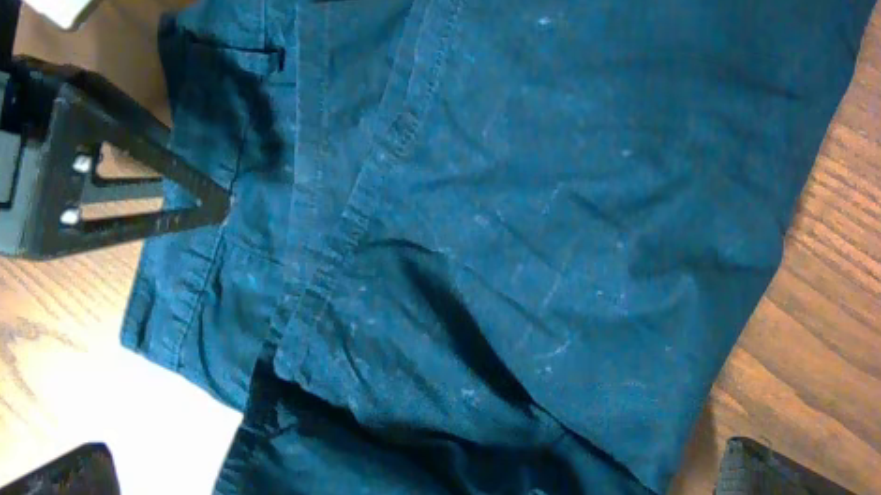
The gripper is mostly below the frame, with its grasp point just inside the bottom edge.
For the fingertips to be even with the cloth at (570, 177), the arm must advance 7.6 inches.
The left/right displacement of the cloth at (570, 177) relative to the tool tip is 2.7 inches right.
